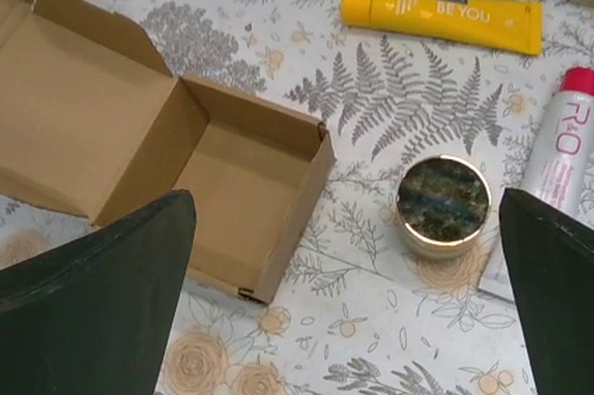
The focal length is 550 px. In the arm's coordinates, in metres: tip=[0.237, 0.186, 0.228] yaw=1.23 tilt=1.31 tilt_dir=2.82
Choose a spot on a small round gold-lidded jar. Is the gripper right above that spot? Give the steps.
Small round gold-lidded jar: pixel (442, 201)
Spot straight below the gripper: (383, 305)
Offset right in the picture ≈ 0.038 m
Offset up in the picture ≈ 0.052 m
Picture right, in the arm's axes = (cos(yaw), sin(yaw)) = (cos(1.23), sin(1.23)) = (0.334, 0.942)
Picture up, in the arm's axes = (-sin(yaw), cos(yaw)) = (-0.942, 0.334)
Move = offset right * picture right + offset up * picture up = 0.038 * (0.334, 0.942) + 0.052 * (-0.942, 0.334) = (-0.036, 0.053) m
Goal = tip + move = (0.237, 0.186) + (-0.036, 0.053) = (0.201, 0.239) m
Length of the move = sqrt((-0.036)^2 + 0.053^2) = 0.064 m
Lined up (within 0.02 m)? 0.064 >= 0.02, so no
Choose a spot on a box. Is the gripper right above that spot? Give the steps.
Box: pixel (45, 97)
Spot straight below the gripper: (383, 305)
Offset right in the picture ≈ -0.199 m
Offset up in the picture ≈ 0.113 m
Picture right, in the arm's axes = (cos(yaw), sin(yaw)) = (cos(1.23), sin(1.23)) = (0.334, 0.942)
Picture up, in the arm's axes = (-sin(yaw), cos(yaw)) = (-0.942, 0.334)
Move = offset right * picture right + offset up * picture up = -0.199 * (0.334, 0.942) + 0.113 * (-0.942, 0.334) = (-0.173, -0.150) m
Goal = tip + move = (0.237, 0.186) + (-0.173, -0.150) = (0.064, 0.036) m
Length of the move = sqrt((-0.173)^2 + (-0.150)^2) = 0.229 m
Lined up (within 0.02 m)? 0.229 >= 0.02, so no
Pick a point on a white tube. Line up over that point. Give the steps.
White tube: pixel (566, 136)
Spot straight below the gripper: (383, 305)
Offset right in the picture ≈ 0.121 m
Offset up in the picture ≈ 0.099 m
Picture right, in the arm's axes = (cos(yaw), sin(yaw)) = (cos(1.23), sin(1.23)) = (0.334, 0.942)
Picture up, in the arm's axes = (-sin(yaw), cos(yaw)) = (-0.942, 0.334)
Move = offset right * picture right + offset up * picture up = 0.121 * (0.334, 0.942) + 0.099 * (-0.942, 0.334) = (-0.053, 0.147) m
Goal = tip + move = (0.237, 0.186) + (-0.053, 0.147) = (0.184, 0.333) m
Length of the move = sqrt((-0.053)^2 + 0.147^2) = 0.156 m
Lined up to begin with (within 0.02 m)? 0.156 >= 0.02, so no
